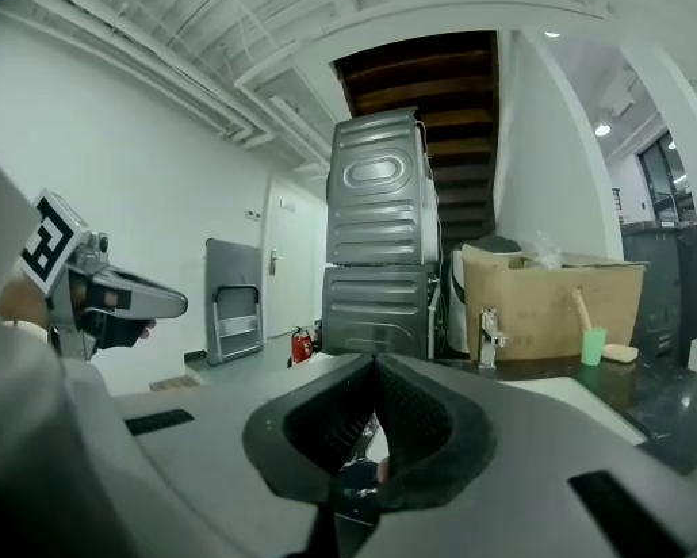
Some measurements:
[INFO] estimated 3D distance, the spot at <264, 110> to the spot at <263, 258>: 153.7 cm
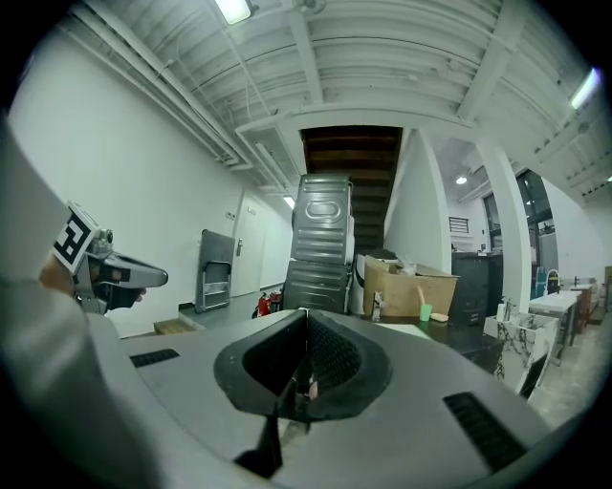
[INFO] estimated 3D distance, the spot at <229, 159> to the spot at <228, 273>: 183.1 cm
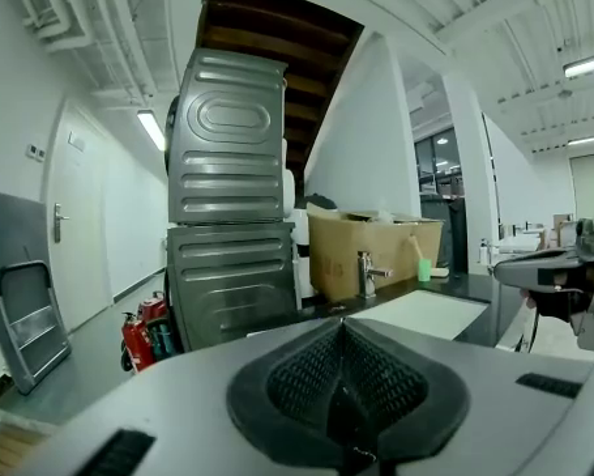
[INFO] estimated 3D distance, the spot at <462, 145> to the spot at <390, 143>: 87.8 cm
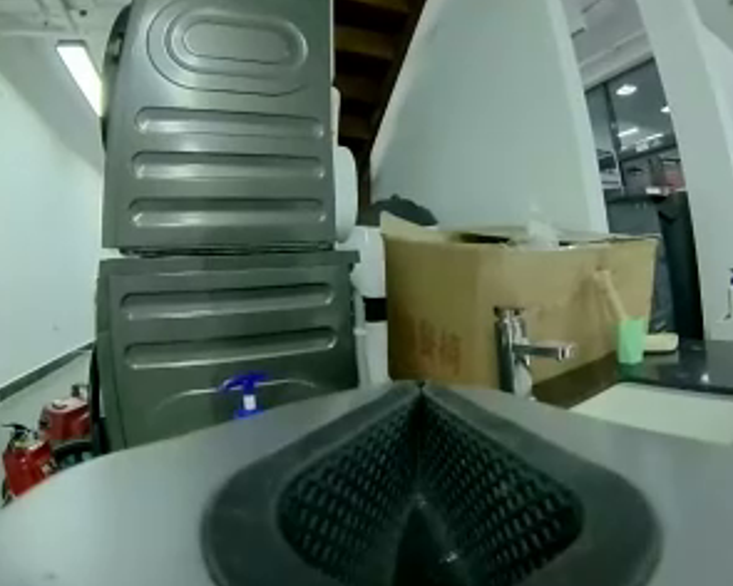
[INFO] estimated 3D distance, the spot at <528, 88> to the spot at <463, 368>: 106.9 cm
